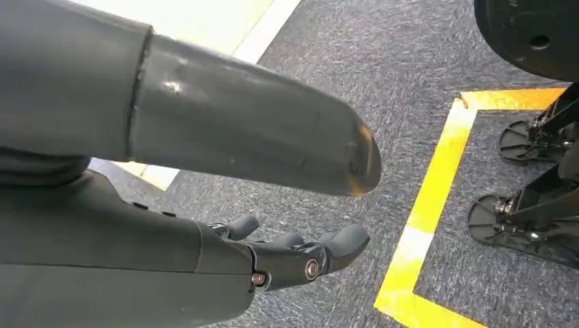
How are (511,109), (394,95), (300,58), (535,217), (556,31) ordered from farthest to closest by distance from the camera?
1. (300,58)
2. (394,95)
3. (511,109)
4. (535,217)
5. (556,31)

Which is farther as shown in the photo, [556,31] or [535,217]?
[535,217]

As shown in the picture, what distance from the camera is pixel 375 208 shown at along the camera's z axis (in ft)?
2.143

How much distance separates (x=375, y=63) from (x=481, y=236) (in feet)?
1.951

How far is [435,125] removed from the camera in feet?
2.225

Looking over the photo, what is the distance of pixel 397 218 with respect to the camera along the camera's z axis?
0.613 m

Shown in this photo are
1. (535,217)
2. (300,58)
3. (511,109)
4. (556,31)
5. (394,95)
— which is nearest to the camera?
(556,31)

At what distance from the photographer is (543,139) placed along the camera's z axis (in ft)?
1.628

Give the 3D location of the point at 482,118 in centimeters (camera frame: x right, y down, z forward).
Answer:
(40.7, -10.1, 61.9)

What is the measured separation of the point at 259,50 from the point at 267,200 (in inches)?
33.08

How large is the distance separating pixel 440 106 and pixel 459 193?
23.5 centimetres

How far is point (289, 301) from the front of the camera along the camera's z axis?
64.6 cm

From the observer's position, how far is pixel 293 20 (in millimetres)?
1352

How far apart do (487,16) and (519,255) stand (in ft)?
1.518

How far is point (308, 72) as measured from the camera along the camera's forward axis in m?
1.072

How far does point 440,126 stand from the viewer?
670 mm

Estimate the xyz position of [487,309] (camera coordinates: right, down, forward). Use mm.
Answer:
(307, 223, 454)

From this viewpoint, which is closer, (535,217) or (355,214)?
(535,217)

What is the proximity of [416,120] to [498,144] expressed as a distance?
0.187 metres

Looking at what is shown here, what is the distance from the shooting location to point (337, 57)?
1.023 meters

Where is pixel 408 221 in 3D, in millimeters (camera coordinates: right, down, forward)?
(240, 111, 596)

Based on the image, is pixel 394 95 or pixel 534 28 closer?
pixel 534 28

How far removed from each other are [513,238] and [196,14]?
123.4cm
